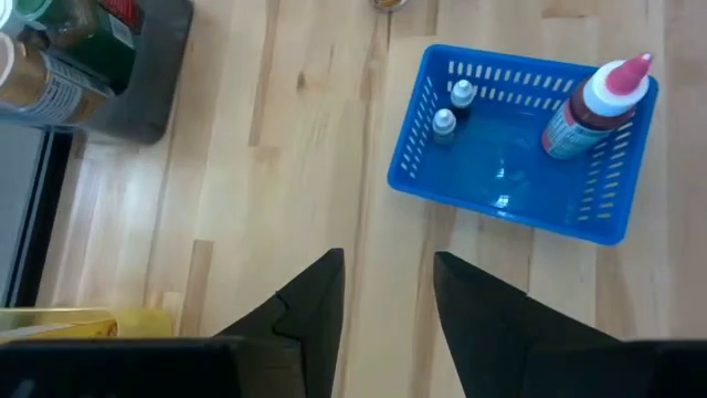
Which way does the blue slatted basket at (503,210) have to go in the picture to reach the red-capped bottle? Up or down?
up
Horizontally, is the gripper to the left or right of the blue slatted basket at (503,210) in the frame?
left
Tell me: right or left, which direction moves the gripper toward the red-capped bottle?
right
